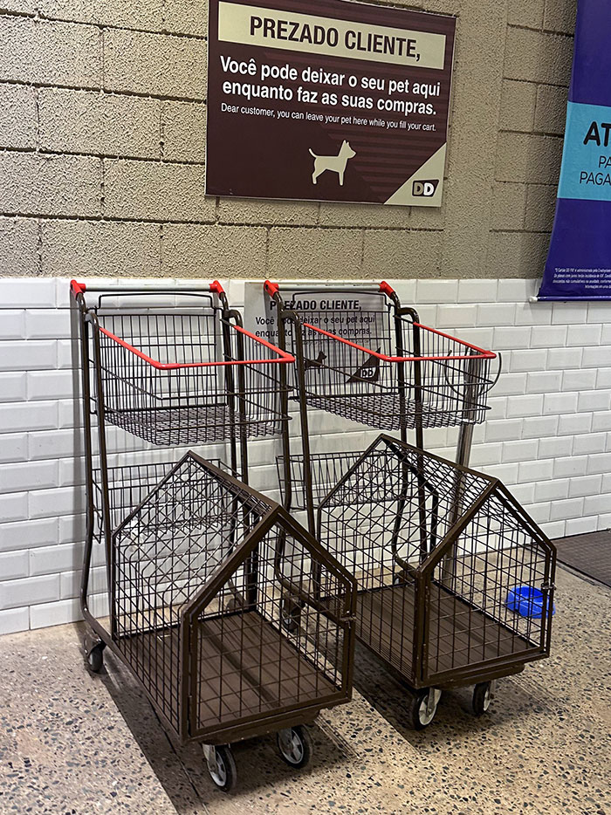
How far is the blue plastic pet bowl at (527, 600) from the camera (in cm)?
314.3
